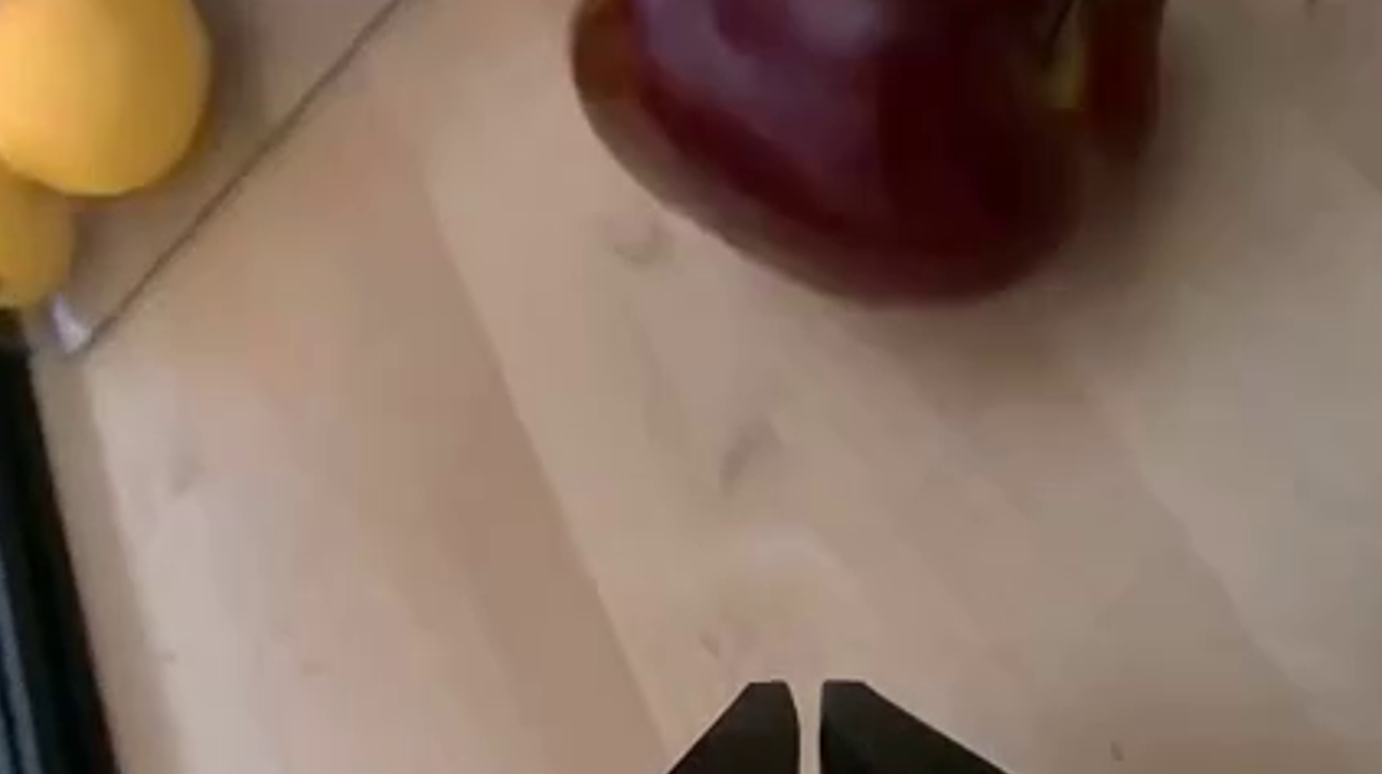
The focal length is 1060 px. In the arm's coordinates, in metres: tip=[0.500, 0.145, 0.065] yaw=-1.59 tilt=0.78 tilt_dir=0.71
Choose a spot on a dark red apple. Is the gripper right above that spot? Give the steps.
Dark red apple: pixel (824, 96)
Going straight down, the gripper lands at: (1022, 746)
Gap right in the picture ≈ 0.002 m
Gap up in the picture ≈ 0.074 m
Picture right, in the arm's axes = (cos(yaw), sin(yaw)) = (cos(-1.59), sin(-1.59)) = (-0.019, -1.000)
Picture up, in the arm's axes = (-sin(yaw), cos(yaw)) = (1.000, -0.019)
Move = gap right × picture right + gap up × picture up = 0.002 × (-0.019, -1.000) + 0.074 × (1.000, -0.019) = (0.074, -0.003) m
New position = tip + move = (0.500, 0.145) + (0.074, -0.003) = (0.574, 0.142) m
Length of the move = √(0.074² + (-0.003)²) = 0.074 m
Lined up (within 0.02 m)? 0.074 ≥ 0.02, so no
